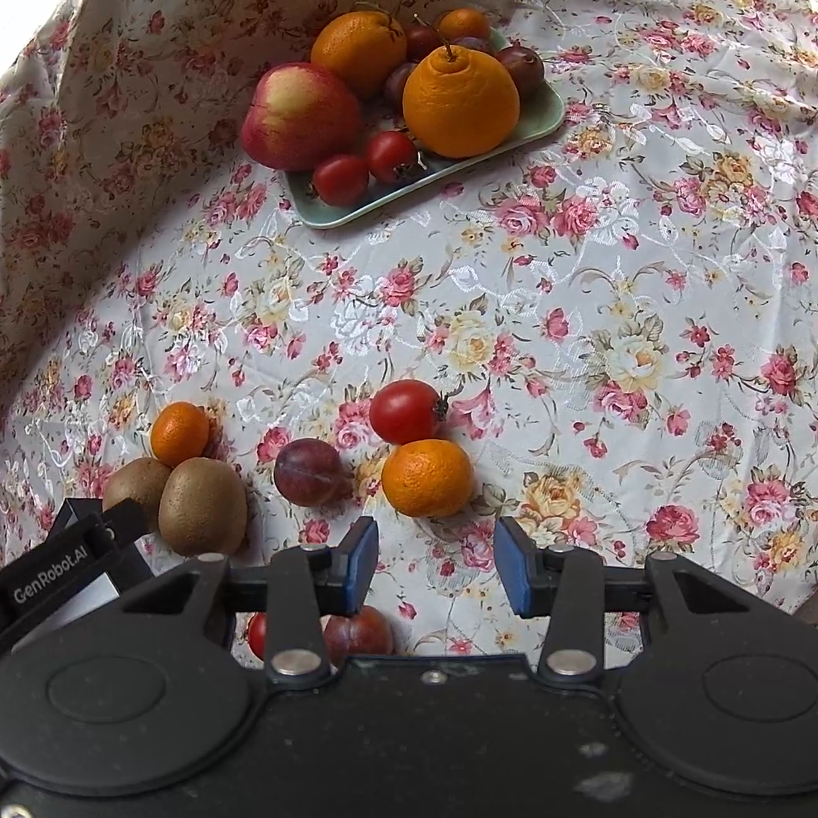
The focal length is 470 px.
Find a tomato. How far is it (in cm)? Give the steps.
Position in the image: (405, 409)
Edge pixels: (369, 419), (447, 402)
Size in the image = √((447 − 369)² + (419 − 402)²) = 80 px
True size ≈ 3.8 cm
Depth = focal length × true size / size in the image = 470 × 3.8 / 80 = 22.3 cm
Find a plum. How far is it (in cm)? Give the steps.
Position in the image: (308, 472)
Edge pixels: (301, 438), (319, 506)
Size in the image = √((319 − 301)² + (506 − 438)²) = 70 px
True size ≈ 3.5 cm
Depth = focal length × true size / size in the image = 470 × 3.5 / 70 = 23.5 cm
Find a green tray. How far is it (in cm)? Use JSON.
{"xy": [360, 210], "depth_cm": 25.2}
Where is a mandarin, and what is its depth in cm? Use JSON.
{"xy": [427, 477], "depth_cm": 19.6}
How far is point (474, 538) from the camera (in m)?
0.224
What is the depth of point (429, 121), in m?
0.216
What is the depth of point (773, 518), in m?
0.192
